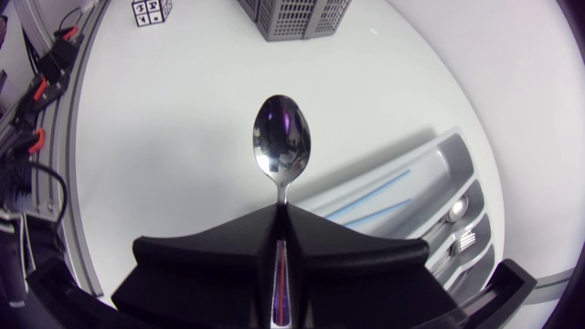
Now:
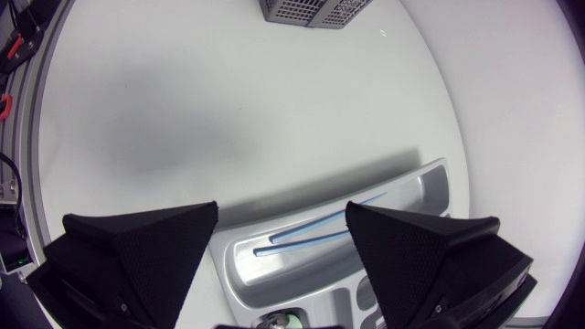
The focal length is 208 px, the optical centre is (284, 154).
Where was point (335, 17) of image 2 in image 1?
[325, 25]
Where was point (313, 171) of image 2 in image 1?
[334, 159]
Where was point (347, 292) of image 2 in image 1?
hidden
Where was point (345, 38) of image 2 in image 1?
[338, 42]
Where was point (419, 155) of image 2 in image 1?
[434, 131]
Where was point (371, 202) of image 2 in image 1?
[396, 183]
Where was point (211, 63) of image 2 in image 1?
[226, 83]
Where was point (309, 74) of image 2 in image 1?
[313, 78]
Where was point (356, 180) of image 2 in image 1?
[377, 163]
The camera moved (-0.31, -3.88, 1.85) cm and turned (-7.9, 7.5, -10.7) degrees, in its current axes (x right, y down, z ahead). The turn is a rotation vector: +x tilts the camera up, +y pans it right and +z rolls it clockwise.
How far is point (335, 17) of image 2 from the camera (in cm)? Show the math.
Same point in image 1: (325, 25)
Lens distortion: too large to triangulate
Depth ≈ 26.2 cm
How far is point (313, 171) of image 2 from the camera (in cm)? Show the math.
Same point in image 1: (334, 159)
Lens distortion: small
Without the rotation = (334, 159) rotated by (7.9, -7.5, 10.7) degrees = (307, 137)
Shift in y = 137 - 171 = -34 px
Pixels from centre = 137 - 154 = -17 px
Depth = (focal length · move down - pixels from centre · move ahead) / shift = (208 · (-3.88) - (-17) · 1.85) / (-34) = (-807.04 - (-31.45)) / (-34) = -775.59 / (-34) = 22.8 cm
